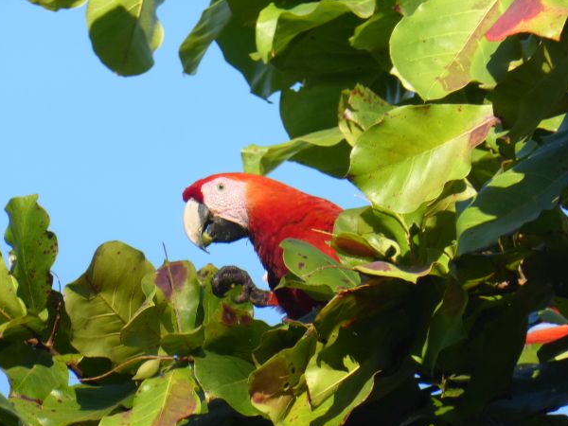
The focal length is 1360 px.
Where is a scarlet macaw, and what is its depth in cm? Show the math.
Pixel: (268, 230)
Endpoints: (183, 196), (558, 338)
Apparent span = sqrt((558 - 183)**2 + (338 - 196)**2) = 401 px
Physical span ~ 53.0 cm
Distance = focal length * physical span / apparent span = 1360 * 53.0 / 401 = 179.8 cm
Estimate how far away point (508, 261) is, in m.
1.12
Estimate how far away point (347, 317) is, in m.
1.07
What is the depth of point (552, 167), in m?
1.05
